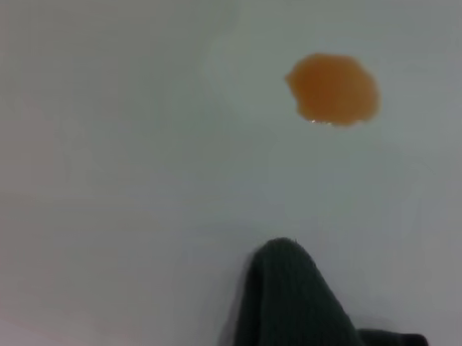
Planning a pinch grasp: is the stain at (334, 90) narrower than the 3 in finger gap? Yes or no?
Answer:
yes
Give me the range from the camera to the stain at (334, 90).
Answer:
10.6 in
